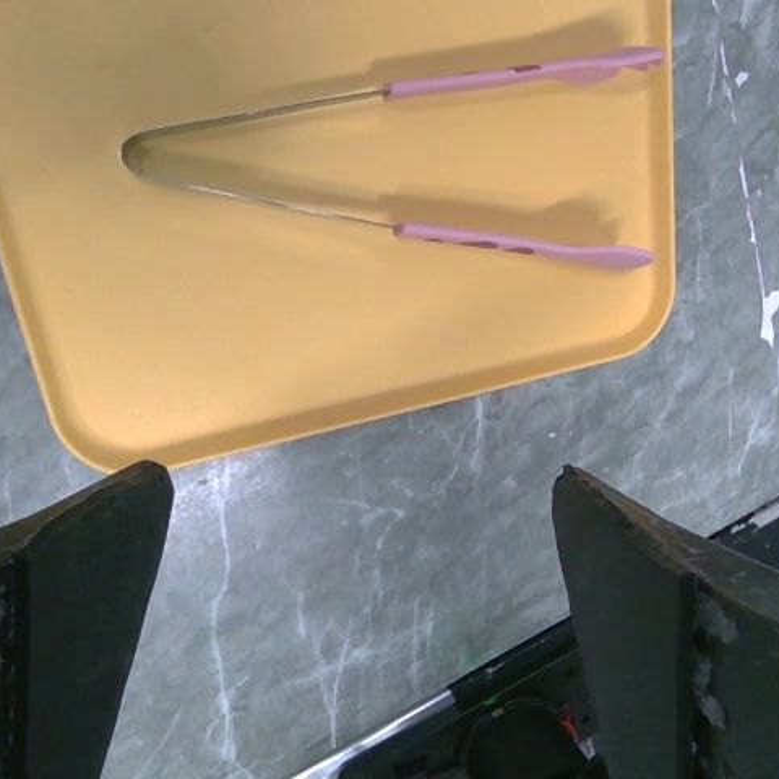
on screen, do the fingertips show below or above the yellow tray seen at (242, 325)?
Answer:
Below.
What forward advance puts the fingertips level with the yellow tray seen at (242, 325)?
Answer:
14 centimeters.
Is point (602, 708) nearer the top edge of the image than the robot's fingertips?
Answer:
No.
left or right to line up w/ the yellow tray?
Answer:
Left.
